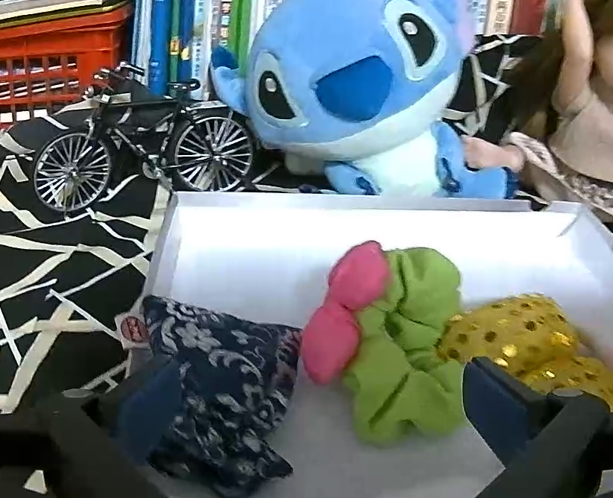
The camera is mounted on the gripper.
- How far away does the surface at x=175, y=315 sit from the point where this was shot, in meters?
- 0.245 meters.
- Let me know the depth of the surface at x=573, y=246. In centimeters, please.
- 38.4 centimeters.
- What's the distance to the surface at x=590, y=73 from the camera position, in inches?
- 16.0 inches.
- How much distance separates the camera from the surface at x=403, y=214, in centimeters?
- 37.4 centimeters.
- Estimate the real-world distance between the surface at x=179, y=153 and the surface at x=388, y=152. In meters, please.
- 0.161 meters.
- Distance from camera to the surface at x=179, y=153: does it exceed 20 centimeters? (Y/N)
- Y.
